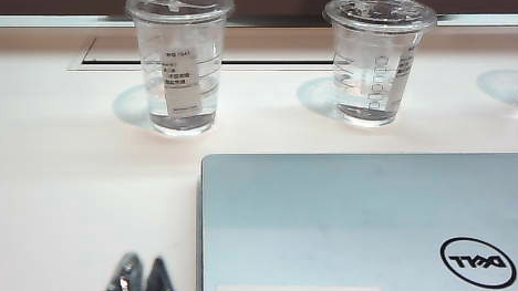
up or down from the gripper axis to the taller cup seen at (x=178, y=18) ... down
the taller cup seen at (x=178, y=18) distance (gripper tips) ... 32.7cm
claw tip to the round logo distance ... 27.9cm
